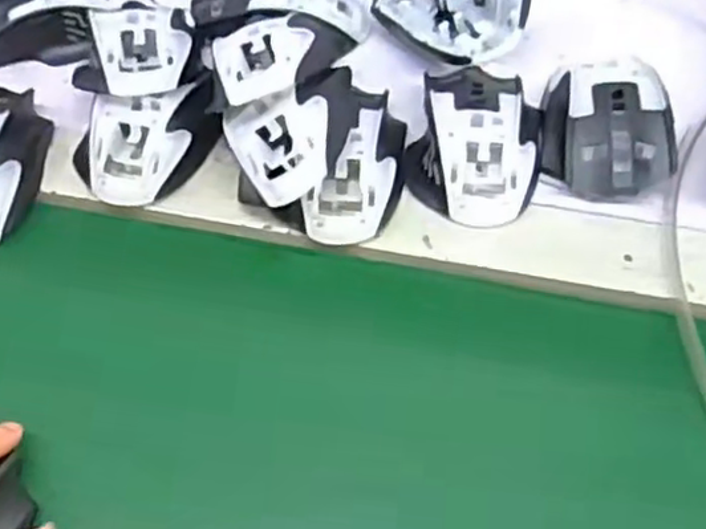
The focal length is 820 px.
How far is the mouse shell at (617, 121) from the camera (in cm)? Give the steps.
Edge pixels: (608, 59), (608, 201)
Real size ≈ 8.1 cm
Size in pixels = 201 - 59 = 142 px
Depth = focal length * real size / size in pixels = 820 * 8.1 / 142 = 46.8 cm
